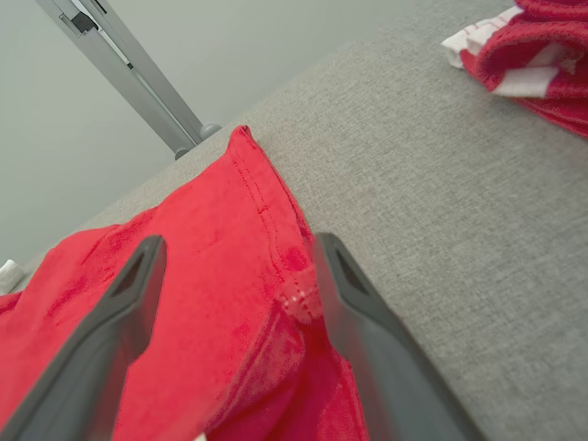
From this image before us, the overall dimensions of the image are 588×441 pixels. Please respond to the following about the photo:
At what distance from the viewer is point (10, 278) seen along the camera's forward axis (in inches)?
11.63

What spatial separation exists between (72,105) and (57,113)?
2.5 centimetres

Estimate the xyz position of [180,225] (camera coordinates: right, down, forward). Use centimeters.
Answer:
(-6.8, 0.3, 21.9)

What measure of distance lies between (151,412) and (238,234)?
8.8 cm

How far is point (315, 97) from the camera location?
26.1 cm

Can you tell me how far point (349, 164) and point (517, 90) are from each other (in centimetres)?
7.3

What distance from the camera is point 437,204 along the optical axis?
0.521 ft

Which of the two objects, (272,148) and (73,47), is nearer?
(272,148)

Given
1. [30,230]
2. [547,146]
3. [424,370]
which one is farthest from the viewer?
[30,230]

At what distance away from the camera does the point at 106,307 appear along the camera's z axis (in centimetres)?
7.6

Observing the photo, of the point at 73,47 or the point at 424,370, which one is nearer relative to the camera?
the point at 424,370

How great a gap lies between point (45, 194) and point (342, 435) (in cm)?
62.9

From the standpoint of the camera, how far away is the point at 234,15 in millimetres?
504

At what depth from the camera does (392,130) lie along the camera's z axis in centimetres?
19.9

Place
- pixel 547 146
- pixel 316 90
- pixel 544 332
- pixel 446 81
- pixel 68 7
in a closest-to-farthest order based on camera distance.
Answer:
pixel 544 332 < pixel 547 146 < pixel 446 81 < pixel 316 90 < pixel 68 7

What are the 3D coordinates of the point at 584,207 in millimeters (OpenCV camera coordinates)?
(91, -4, 135)

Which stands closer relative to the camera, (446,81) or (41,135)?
(446,81)

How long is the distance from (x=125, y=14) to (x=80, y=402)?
0.54 meters

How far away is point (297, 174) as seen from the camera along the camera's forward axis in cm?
21.1

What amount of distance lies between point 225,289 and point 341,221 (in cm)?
6.0

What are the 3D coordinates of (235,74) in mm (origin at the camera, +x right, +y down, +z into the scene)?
(-87, -220, 560)

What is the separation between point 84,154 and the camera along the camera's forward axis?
547mm

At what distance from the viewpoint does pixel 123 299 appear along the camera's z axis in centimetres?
7.9
